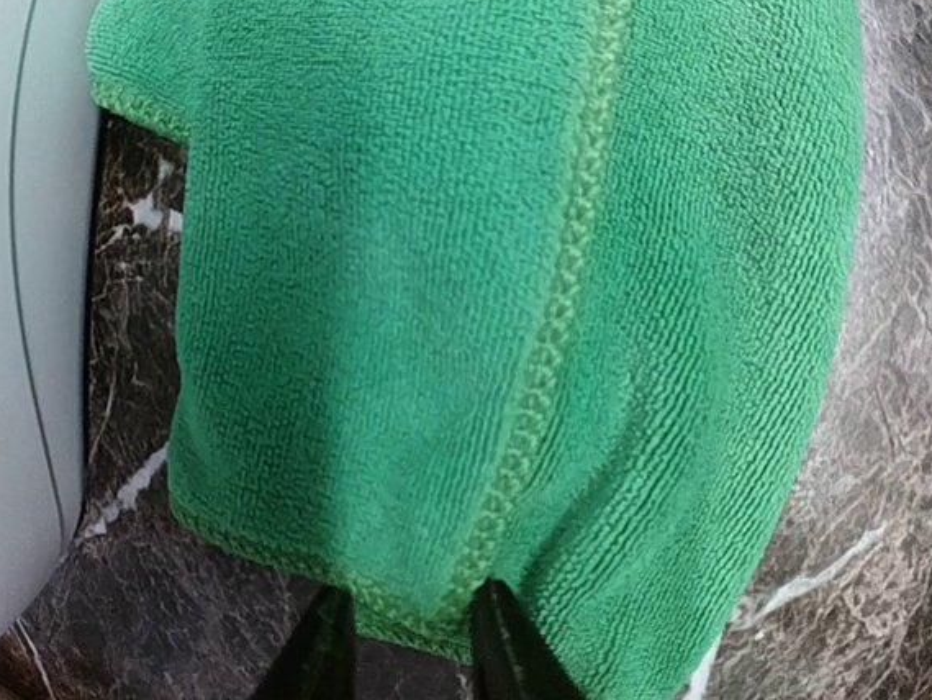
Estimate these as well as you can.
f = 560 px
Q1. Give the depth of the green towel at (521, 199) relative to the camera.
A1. 7.9 centimetres

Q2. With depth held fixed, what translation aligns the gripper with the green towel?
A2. 1.5 centimetres to the right, 6.9 centimetres up

